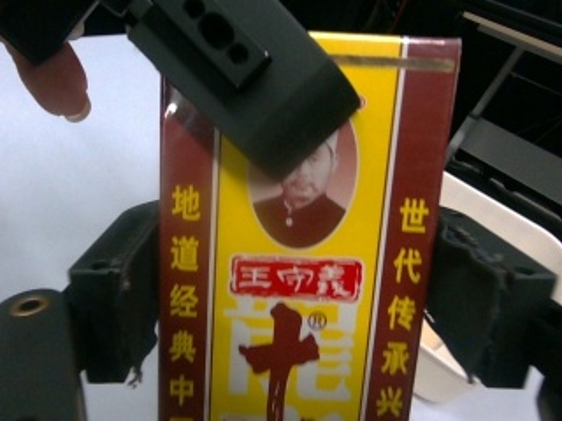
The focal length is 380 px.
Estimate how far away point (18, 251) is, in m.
0.27
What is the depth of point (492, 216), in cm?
30.5
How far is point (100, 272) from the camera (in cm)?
6.1
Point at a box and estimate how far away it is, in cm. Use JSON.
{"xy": [295, 253], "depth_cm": 7.3}
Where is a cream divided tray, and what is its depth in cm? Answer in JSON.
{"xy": [441, 381], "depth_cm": 23.4}
